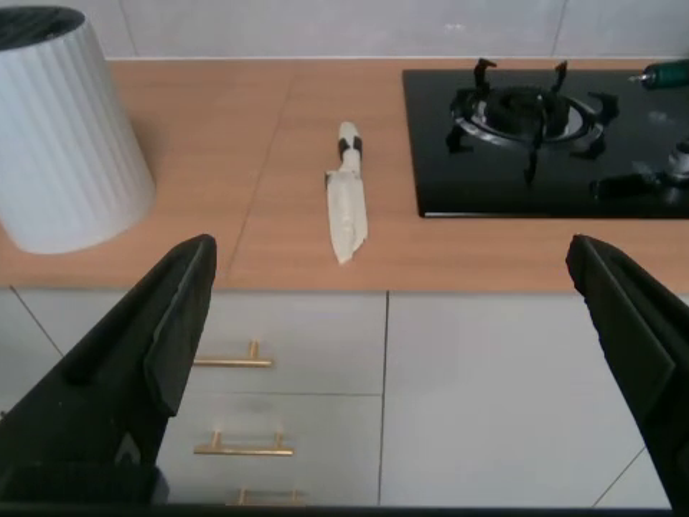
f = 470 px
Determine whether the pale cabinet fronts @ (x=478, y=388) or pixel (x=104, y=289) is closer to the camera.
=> Pixel (x=104, y=289)
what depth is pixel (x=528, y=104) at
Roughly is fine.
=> 655 millimeters
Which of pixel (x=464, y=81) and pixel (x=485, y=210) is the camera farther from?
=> Pixel (x=464, y=81)
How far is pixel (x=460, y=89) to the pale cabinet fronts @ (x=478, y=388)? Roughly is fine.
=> 456 millimeters
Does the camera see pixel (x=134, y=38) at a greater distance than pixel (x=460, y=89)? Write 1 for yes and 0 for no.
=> 1
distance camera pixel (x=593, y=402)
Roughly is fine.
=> 628 millimeters
